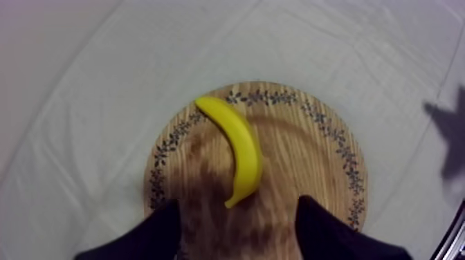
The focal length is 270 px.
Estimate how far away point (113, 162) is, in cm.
40.7
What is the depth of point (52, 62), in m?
0.449
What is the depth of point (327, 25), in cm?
39.6
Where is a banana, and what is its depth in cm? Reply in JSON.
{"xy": [221, 113], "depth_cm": 37.6}
